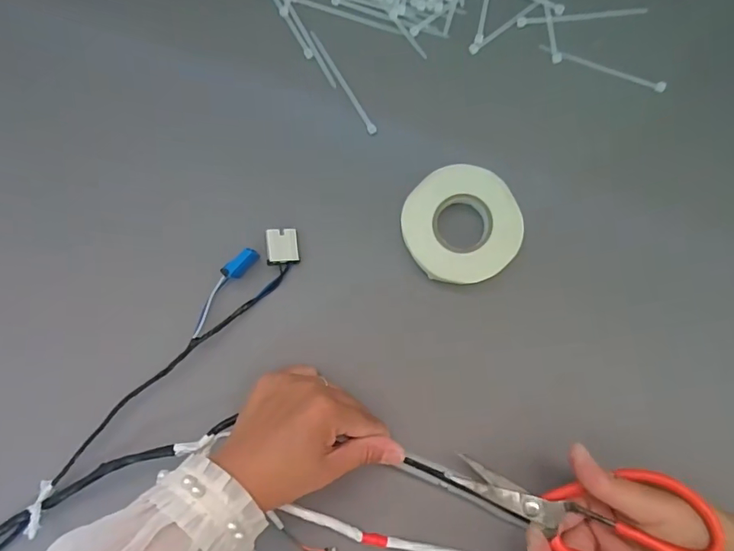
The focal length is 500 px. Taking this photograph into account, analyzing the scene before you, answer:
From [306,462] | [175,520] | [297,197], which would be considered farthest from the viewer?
[297,197]

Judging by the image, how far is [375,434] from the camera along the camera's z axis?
356 millimetres

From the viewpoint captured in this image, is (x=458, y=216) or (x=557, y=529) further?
(x=458, y=216)

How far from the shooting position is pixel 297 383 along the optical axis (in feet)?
1.147

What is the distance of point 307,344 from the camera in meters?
0.388

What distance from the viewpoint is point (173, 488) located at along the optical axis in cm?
30.0

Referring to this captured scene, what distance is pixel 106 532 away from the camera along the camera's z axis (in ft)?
0.894

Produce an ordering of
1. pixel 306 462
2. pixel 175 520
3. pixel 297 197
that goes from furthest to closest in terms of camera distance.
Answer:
pixel 297 197 → pixel 306 462 → pixel 175 520

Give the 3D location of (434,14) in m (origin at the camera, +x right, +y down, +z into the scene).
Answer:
(0.053, -0.204, 0.389)

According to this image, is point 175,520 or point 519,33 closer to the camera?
point 175,520

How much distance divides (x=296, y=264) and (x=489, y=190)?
0.158m

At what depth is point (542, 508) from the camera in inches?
13.04

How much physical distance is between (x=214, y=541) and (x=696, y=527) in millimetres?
284

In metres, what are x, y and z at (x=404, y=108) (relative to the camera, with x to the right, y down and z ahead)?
(0.030, -0.132, 0.394)

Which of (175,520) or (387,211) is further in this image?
(387,211)

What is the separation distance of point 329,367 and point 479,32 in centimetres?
28.6

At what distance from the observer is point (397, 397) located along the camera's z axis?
38.3 centimetres

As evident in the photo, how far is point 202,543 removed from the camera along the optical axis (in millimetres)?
285

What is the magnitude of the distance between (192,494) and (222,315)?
0.138 metres

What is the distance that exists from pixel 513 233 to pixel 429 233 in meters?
0.061

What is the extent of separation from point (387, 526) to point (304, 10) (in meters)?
0.424

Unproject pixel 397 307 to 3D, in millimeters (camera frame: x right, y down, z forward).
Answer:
(24, 25, 390)

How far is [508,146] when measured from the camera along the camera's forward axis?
401mm
